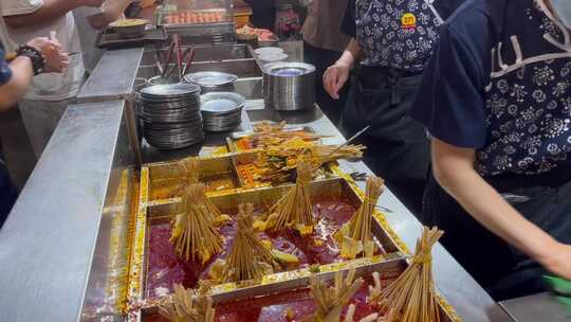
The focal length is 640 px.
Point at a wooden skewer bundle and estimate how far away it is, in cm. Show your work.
Position in the image: (362, 224)
Edge pixels: (350, 257), (378, 177)
Span in the image = √((378 - 350)² + (257 - 177)²) = 85 px
Actual span ≈ 20.0 cm
Depth = focal length · actual span / span in the image = 640 · 20.0 / 85 = 150.6 cm
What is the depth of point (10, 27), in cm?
227.3
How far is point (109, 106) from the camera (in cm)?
170.6
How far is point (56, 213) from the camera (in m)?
1.281
